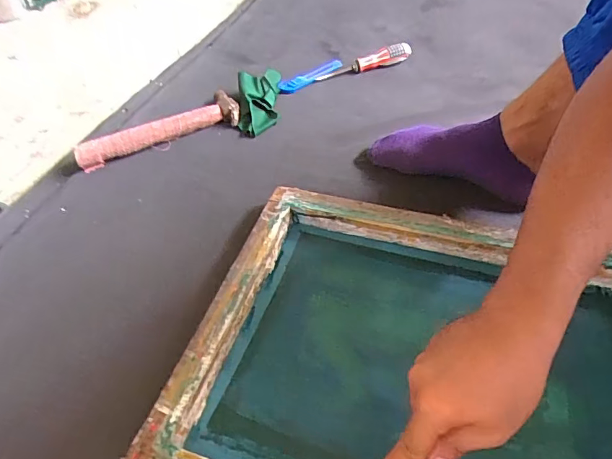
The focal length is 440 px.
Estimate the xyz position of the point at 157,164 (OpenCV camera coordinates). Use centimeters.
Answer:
(-22.3, -9.8, 66.8)

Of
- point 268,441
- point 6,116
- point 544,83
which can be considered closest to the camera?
point 268,441

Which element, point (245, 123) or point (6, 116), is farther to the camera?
point (6, 116)

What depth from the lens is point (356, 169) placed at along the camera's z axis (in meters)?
0.634

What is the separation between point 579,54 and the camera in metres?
0.446

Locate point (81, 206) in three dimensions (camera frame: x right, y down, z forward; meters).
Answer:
(-0.312, -0.033, 0.618)

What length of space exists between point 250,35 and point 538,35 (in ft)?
1.888

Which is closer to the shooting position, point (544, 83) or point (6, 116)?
point (544, 83)

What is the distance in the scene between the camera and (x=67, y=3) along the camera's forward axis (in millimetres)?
1152

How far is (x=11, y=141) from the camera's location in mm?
827

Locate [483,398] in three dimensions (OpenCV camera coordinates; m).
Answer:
(0.124, 0.118, 0.310)

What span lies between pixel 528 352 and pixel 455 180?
31.5 cm

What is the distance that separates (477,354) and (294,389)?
20.2 cm

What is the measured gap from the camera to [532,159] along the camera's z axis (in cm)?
53.0

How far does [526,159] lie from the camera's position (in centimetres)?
53.2

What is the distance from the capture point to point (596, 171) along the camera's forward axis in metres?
0.303

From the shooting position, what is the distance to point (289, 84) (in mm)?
770

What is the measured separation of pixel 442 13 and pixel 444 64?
182 millimetres

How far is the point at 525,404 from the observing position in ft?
1.011

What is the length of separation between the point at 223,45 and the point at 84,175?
1.344 feet

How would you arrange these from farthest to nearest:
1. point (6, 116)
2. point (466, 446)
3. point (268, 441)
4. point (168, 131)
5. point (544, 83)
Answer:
point (6, 116)
point (168, 131)
point (544, 83)
point (268, 441)
point (466, 446)

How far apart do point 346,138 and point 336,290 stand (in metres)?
0.278

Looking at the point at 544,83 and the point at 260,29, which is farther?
the point at 260,29
